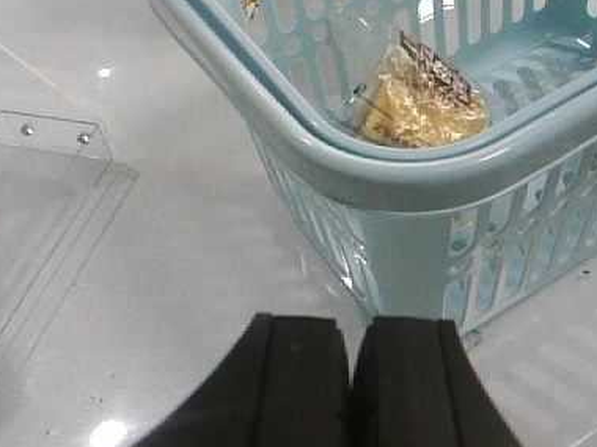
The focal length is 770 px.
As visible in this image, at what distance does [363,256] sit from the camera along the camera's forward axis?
1.159 ft

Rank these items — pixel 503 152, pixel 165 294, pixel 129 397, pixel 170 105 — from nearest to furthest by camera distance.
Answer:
pixel 503 152
pixel 129 397
pixel 165 294
pixel 170 105

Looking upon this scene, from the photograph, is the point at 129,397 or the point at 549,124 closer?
the point at 549,124

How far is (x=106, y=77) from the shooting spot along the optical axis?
60.1 cm

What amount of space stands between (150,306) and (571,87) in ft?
0.94

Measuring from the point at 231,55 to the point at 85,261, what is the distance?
0.23 meters

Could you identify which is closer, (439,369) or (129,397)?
(439,369)

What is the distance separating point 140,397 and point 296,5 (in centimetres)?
23.2

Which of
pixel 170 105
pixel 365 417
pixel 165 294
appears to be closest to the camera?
pixel 365 417

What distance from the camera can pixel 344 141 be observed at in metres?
0.26

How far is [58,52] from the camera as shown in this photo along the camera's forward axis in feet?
2.06

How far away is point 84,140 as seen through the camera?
0.55 m

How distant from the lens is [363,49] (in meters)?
0.48

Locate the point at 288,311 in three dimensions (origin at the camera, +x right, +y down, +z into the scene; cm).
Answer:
(-0.6, 5.0, 44.5)

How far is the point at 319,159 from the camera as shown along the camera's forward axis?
0.26 meters

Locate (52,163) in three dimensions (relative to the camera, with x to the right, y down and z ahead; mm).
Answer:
(-170, -42, 550)

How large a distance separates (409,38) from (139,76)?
24.5 cm

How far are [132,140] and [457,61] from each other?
0.23 metres

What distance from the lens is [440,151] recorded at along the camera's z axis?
25.4 centimetres

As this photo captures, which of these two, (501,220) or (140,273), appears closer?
(501,220)

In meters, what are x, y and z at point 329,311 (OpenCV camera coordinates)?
(0.018, 0.050, 0.440)

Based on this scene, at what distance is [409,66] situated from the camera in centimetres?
43.3

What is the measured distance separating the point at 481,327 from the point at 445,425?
1.123 ft
